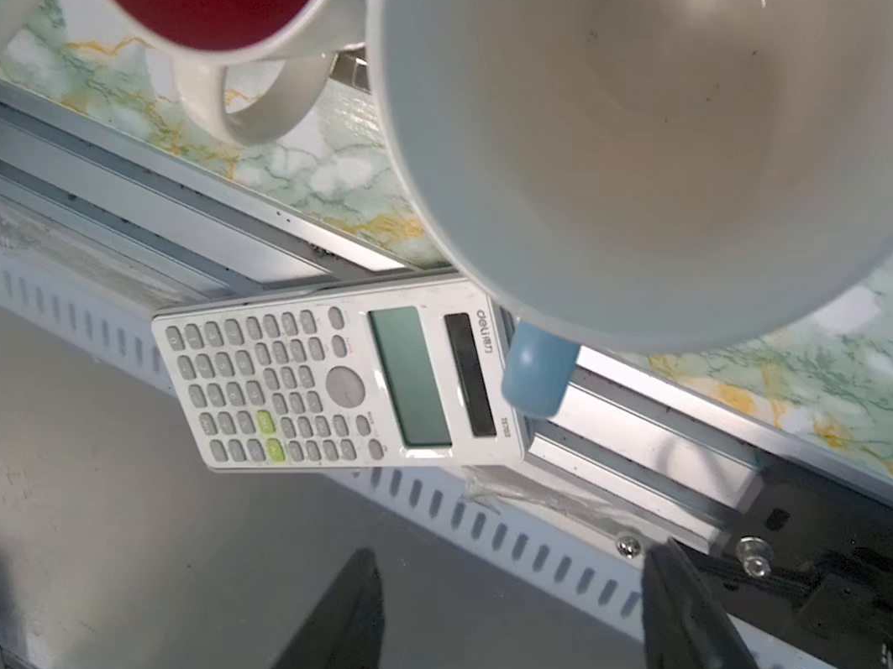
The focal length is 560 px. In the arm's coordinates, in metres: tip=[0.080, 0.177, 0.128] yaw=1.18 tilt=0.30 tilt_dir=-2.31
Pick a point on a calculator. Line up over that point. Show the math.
Calculator: at (339, 372)
Where the gripper would land: (592, 287)
Error right in the image ≈ -0.097 m
Error up in the image ≈ -0.040 m
Image right, in the arm's axes = (cos(yaw), sin(yaw)) = (cos(1.18), sin(1.18)) = (0.381, 0.925)
Image up, in the arm's axes = (-sin(yaw), cos(yaw)) = (-0.925, 0.381)
Move = error right × image right + error up × image up = -0.097 × (0.381, 0.925) + (-0.040) × (-0.925, 0.381) = (0.000, -0.105) m
New position = tip + move = (0.080, 0.177) + (0.000, -0.105) = (0.080, 0.072) m
Length of the move = √(0.000² + (-0.105)²) = 0.105 m
Already lined up (within 0.02 m)? 0.105 ≥ 0.02, so no
